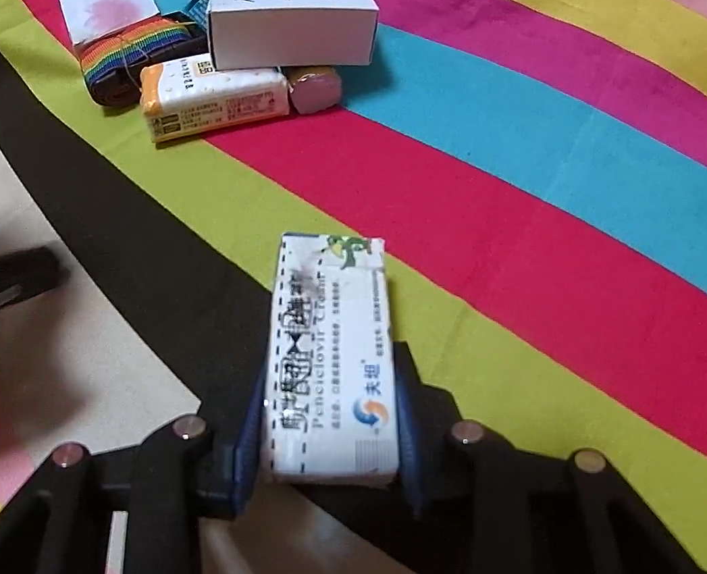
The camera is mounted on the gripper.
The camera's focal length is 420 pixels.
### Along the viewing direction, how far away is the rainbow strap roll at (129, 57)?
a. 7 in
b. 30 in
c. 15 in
a

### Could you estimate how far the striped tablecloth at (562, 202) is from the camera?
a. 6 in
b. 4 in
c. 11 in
a

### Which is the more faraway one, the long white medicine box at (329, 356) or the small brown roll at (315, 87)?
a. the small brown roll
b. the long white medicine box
a

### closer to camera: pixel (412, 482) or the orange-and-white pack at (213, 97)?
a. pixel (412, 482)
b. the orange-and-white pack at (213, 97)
a

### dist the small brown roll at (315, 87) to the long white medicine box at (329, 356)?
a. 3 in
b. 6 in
b

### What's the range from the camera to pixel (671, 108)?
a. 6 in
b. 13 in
a

